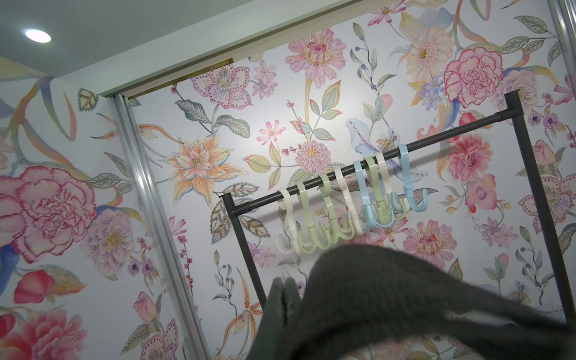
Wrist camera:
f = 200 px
(1) How far back from the lens is the spot at pixel (82,92) (cm)? Don't use digits.
Solution: forty-seven centimetres
(2) So is the spot at pixel (133,218) further from the camera than 20 centimetres, would you say? (yes/no)
Solution: yes
(3) Range to the spot at pixel (330,49) (cm)? Don't use digits.
Solution: fifty-eight centimetres
